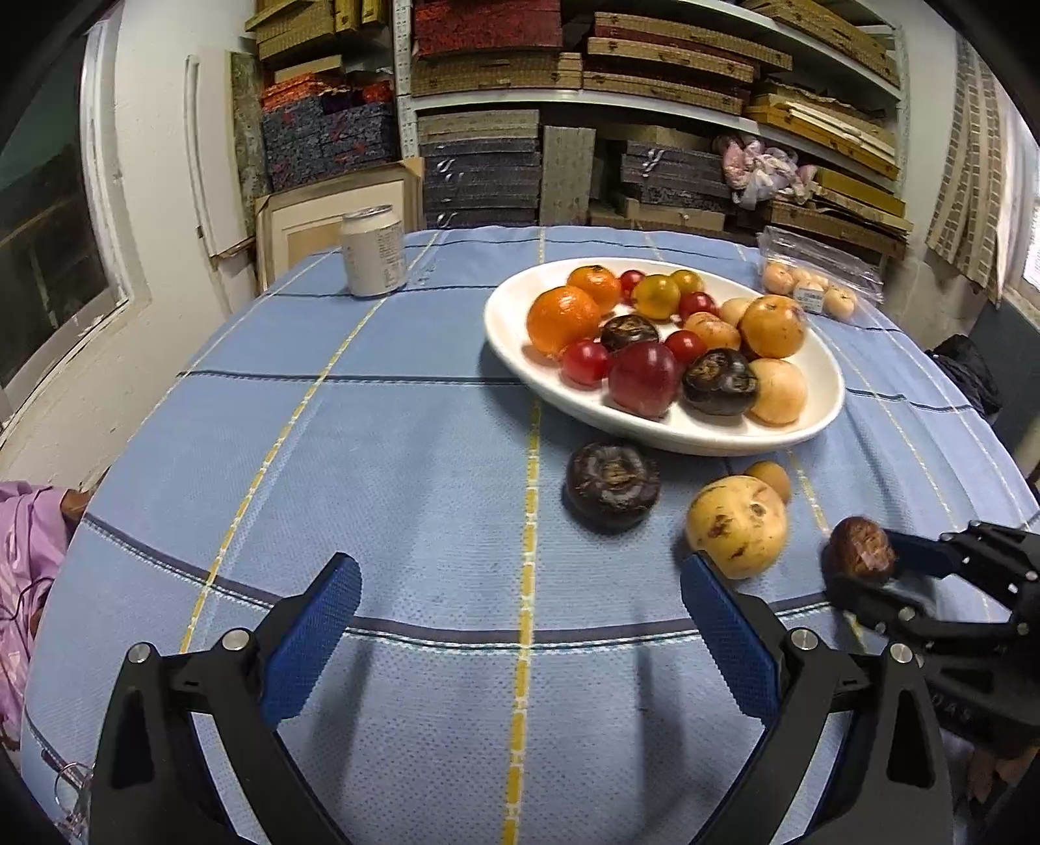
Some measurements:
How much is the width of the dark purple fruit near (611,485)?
4 cm
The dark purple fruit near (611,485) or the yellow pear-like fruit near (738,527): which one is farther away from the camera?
the dark purple fruit
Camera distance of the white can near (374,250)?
34 cm
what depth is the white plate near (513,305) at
28 cm
